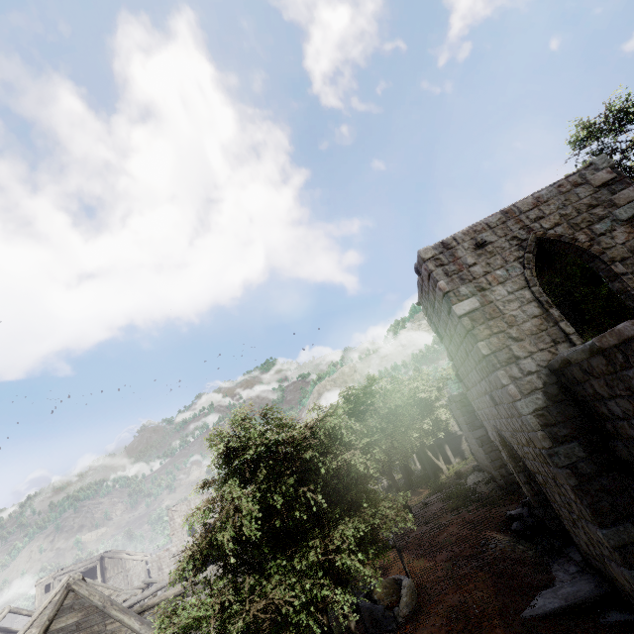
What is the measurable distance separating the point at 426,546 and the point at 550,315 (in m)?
12.0

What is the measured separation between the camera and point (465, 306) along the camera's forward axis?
9.05m

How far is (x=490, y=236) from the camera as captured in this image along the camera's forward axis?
9.56 meters

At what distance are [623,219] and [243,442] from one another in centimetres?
1167

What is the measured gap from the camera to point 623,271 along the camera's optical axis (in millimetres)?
8164

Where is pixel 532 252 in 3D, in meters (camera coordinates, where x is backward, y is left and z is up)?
(-9.05, -6.15, 1.85)

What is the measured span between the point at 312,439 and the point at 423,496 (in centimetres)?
2335

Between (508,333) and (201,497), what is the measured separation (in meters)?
46.8

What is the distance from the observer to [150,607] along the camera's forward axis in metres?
18.4

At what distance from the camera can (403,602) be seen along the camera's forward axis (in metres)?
10.3

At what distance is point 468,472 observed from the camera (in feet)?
71.1

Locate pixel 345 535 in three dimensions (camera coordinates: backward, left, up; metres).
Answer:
(-7.36, -0.66, -5.07)

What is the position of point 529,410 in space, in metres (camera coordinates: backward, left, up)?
(-7.83, -5.25, -2.31)

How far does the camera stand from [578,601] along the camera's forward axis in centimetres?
802

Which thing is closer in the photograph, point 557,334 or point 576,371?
point 576,371

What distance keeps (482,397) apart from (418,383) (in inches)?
599

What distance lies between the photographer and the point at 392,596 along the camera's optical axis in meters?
11.6

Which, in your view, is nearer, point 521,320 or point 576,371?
point 576,371

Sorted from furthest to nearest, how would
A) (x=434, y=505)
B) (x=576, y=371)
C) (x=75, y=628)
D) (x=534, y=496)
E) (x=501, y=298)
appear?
(x=434, y=505) > (x=75, y=628) > (x=534, y=496) > (x=501, y=298) > (x=576, y=371)

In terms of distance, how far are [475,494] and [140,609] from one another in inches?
790

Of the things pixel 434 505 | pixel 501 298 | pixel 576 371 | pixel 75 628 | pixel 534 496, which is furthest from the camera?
pixel 434 505

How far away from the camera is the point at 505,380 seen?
26.7 ft
